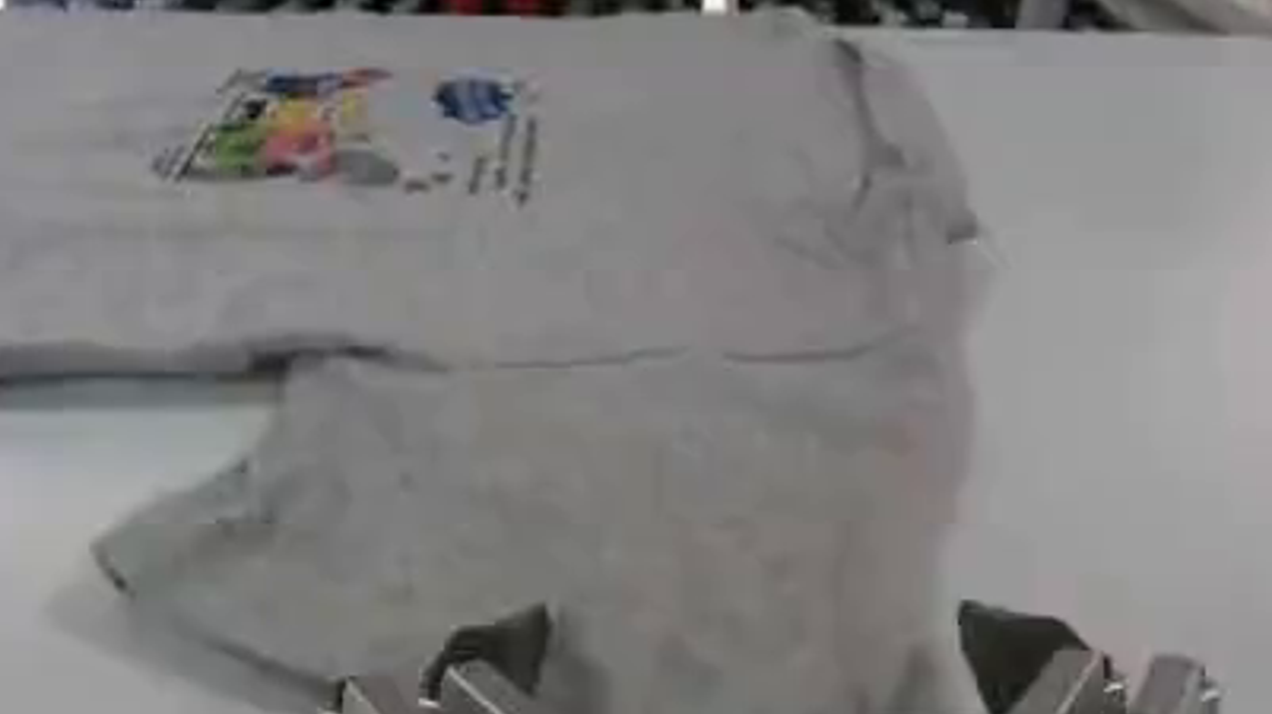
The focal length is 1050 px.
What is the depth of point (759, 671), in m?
0.224
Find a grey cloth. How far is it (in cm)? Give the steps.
Pixel: (699, 499)
Edge pixels: (99, 560), (939, 527)
Apparent span = sqrt((939 - 99)^2 + (560 - 527)^2) = 841 px
Actual span ≈ 19.6 cm
Distance = focal length * actual span / apparent span = 1050 * 19.6 / 841 = 24.5 cm
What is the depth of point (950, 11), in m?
1.441
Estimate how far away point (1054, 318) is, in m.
0.359
